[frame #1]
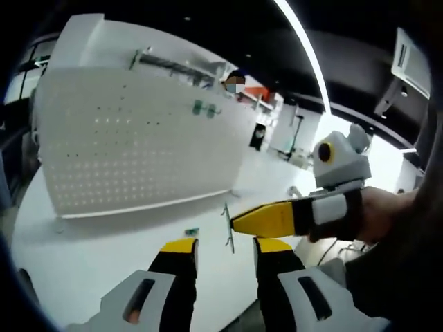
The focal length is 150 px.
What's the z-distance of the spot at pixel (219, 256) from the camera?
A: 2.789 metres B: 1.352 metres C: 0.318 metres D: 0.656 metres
C
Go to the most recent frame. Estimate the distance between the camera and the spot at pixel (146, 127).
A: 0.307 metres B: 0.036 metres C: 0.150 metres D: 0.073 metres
A
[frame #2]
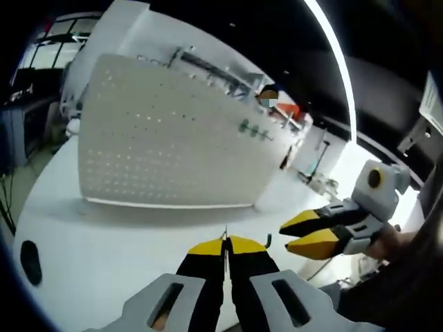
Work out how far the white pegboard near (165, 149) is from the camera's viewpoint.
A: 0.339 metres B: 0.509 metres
A
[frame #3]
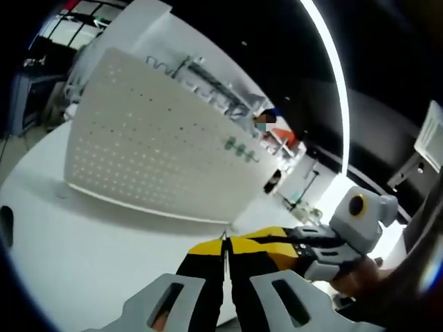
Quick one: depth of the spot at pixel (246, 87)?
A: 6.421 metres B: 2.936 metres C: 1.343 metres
B
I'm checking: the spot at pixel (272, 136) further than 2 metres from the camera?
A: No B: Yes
B
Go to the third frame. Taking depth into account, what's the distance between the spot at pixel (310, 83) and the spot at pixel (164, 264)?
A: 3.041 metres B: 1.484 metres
A
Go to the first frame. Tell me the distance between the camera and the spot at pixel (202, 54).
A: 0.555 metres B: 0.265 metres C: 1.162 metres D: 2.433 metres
D
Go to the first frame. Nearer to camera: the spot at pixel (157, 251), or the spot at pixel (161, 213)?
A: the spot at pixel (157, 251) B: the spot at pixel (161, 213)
A
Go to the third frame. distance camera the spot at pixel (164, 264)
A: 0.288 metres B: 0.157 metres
A
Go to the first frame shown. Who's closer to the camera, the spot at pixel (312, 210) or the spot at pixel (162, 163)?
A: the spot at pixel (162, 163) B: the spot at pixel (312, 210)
B
